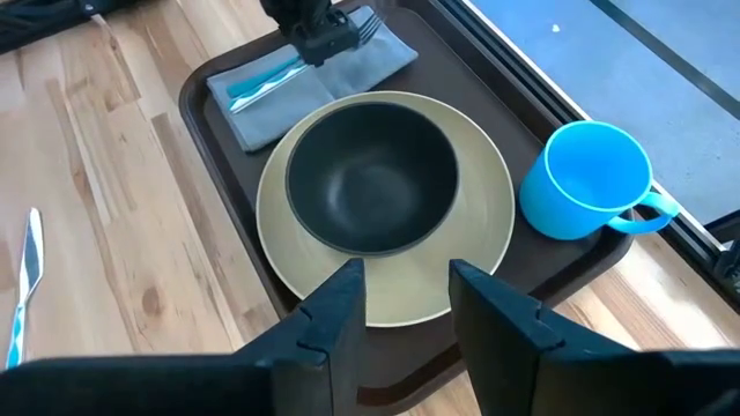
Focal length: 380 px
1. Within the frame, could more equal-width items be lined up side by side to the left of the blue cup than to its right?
yes
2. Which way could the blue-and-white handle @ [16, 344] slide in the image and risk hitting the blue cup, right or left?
right
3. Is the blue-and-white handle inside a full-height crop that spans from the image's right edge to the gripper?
no
